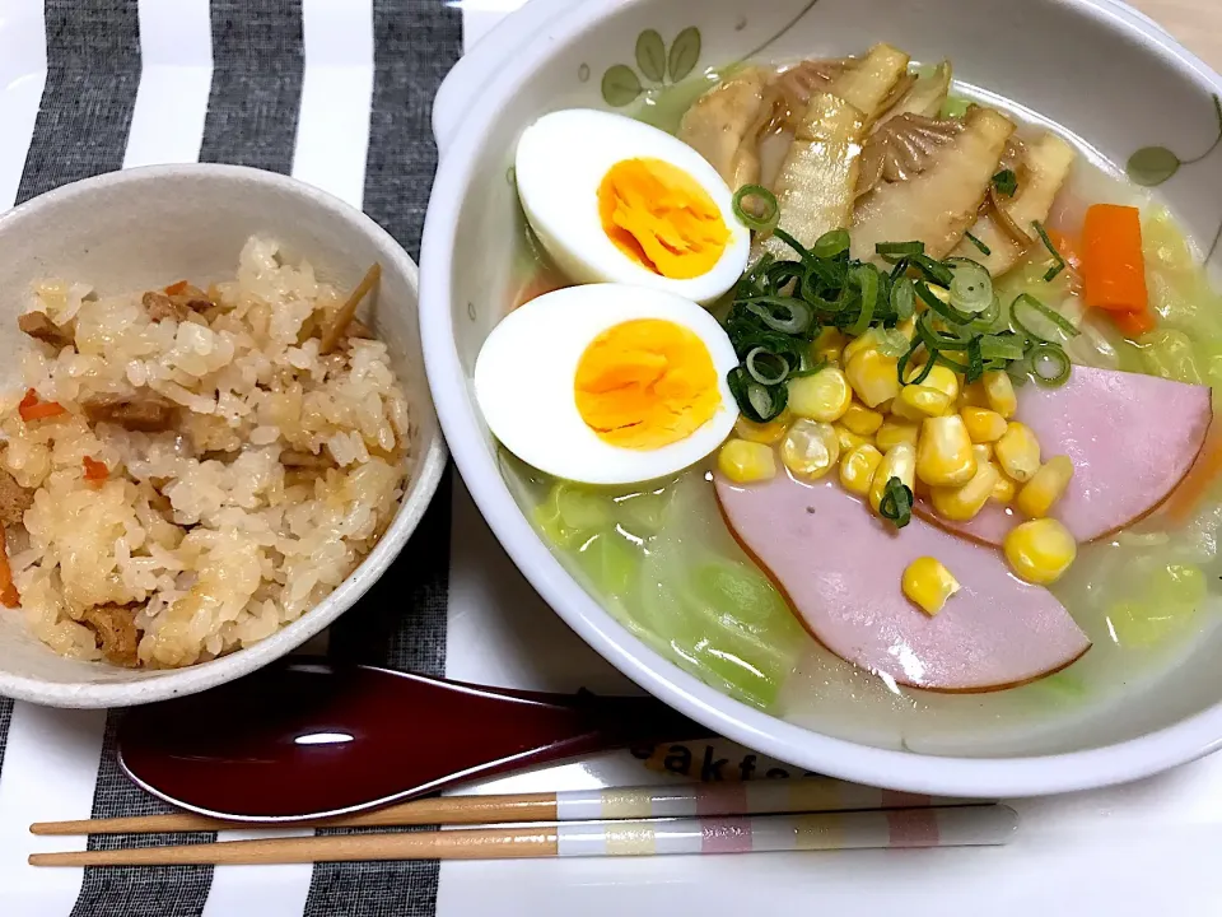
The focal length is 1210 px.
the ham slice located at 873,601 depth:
25.7 centimeters.
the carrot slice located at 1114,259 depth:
29.2 centimeters.
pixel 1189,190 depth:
30.0 centimeters.
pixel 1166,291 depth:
29.6 centimeters.
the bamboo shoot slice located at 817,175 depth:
28.4 centimeters.
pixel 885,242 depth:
27.9 centimeters.
